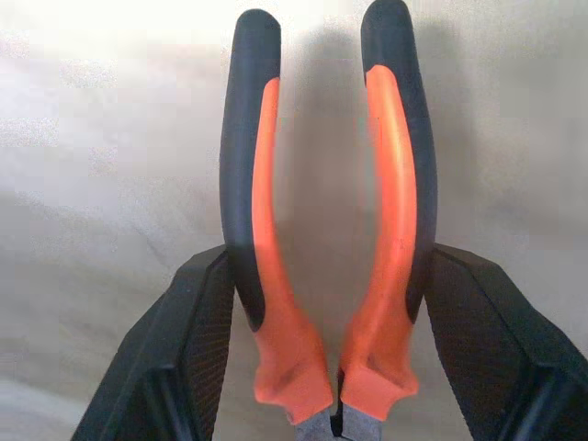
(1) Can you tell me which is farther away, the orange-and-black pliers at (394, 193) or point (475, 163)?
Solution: point (475, 163)
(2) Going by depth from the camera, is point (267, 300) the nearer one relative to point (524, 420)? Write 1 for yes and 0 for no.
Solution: 0
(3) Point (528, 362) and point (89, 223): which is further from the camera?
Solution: point (89, 223)
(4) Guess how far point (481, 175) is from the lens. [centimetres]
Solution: 11.4 cm
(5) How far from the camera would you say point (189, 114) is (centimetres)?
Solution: 11.7 cm
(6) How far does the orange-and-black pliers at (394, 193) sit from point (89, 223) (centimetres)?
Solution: 10.0 cm
